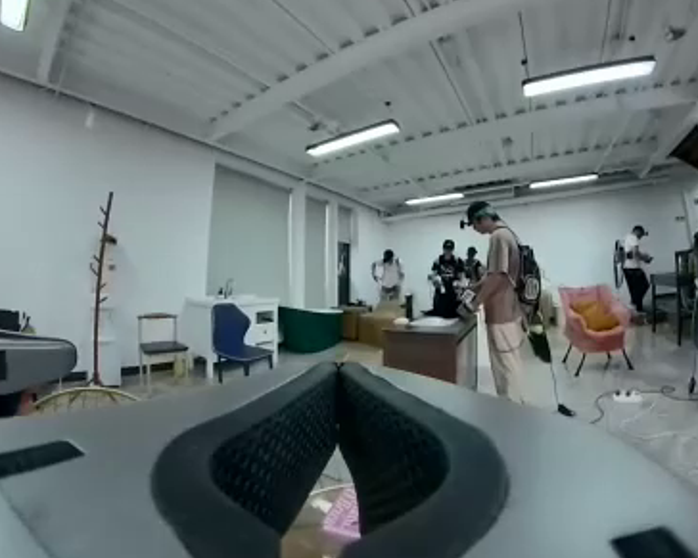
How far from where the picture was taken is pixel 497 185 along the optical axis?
4586 millimetres

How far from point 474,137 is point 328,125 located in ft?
6.228

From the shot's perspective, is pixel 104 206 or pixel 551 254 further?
pixel 551 254

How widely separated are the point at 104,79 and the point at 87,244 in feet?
5.364

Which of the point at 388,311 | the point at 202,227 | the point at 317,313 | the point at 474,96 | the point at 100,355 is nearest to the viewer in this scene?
the point at 100,355

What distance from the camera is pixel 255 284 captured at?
4076mm

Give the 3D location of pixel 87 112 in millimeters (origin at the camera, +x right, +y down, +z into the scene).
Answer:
(-2683, -1581, 2009)

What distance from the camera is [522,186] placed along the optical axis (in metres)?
4.438

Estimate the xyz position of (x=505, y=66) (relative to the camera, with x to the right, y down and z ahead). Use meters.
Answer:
(1.438, -1.837, 2.000)

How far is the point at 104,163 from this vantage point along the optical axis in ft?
7.422

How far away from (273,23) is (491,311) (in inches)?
102.62

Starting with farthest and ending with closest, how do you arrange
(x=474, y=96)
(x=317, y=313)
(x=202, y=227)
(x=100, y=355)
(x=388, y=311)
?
(x=388, y=311)
(x=317, y=313)
(x=202, y=227)
(x=474, y=96)
(x=100, y=355)

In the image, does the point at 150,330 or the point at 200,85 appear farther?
the point at 150,330

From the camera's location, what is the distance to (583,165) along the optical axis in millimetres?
3711

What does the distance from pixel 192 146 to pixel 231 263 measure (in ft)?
5.214

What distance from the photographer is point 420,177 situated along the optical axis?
482.8 cm

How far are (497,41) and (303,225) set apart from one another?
3.697 meters

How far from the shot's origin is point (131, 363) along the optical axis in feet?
8.503

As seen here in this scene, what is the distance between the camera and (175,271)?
2.998m

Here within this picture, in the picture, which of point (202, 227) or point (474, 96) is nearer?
point (474, 96)

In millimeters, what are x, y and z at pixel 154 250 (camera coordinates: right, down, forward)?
(-2103, -250, 2787)

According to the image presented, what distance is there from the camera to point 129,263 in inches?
101.21

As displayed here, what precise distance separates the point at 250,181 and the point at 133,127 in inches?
69.39
